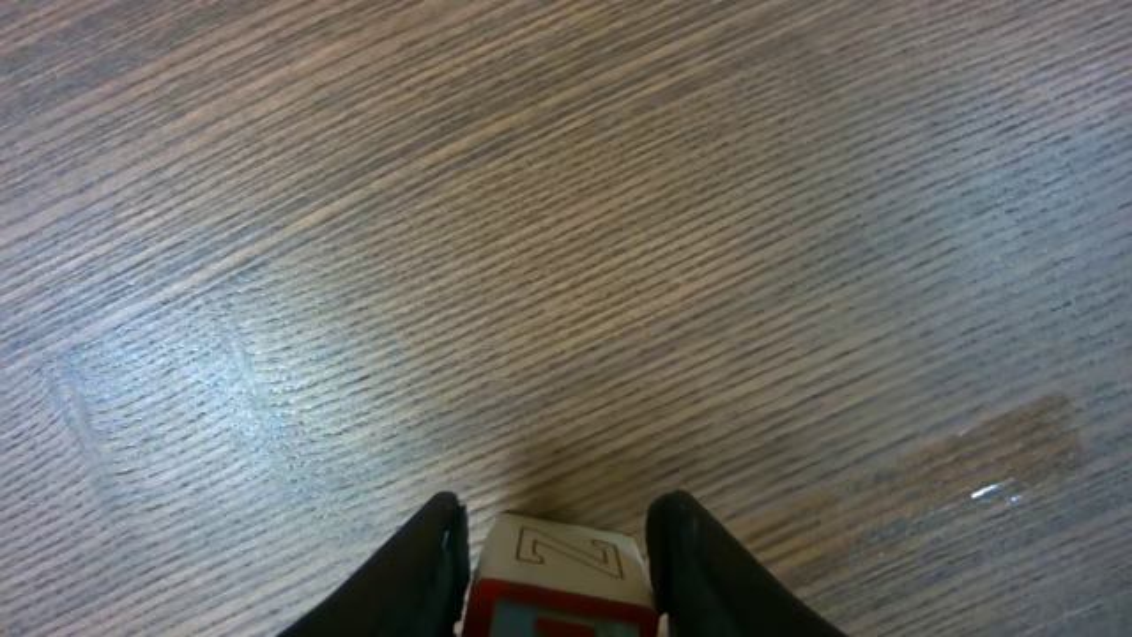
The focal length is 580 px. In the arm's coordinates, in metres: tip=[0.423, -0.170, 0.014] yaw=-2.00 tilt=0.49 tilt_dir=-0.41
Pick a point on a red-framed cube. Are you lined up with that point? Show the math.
Red-framed cube: pixel (561, 575)
Going straight down, the gripper lands at: (562, 523)
Offset right in the image ≈ 0.001 m
Offset up in the image ≈ -0.004 m
Image right, in the arm's axes = (cos(yaw), sin(yaw)) = (cos(-2.00), sin(-2.00)) = (-0.416, -0.909)
Image up, in the arm's axes = (-sin(yaw), cos(yaw)) = (0.909, -0.416)
Move = offset right × image right + offset up × image up = 0.001 × (-0.416, -0.909) + (-0.004) × (0.909, -0.416) = (-0.004, 0.001) m
Target = tip + move = (0.423, -0.170) + (-0.004, 0.001) = (0.419, -0.169) m
Distance to move = √((-0.004)² + 0.001²) = 0.004 m
Lined up (within 0.02 m)? 0.004 < 0.02, so yes
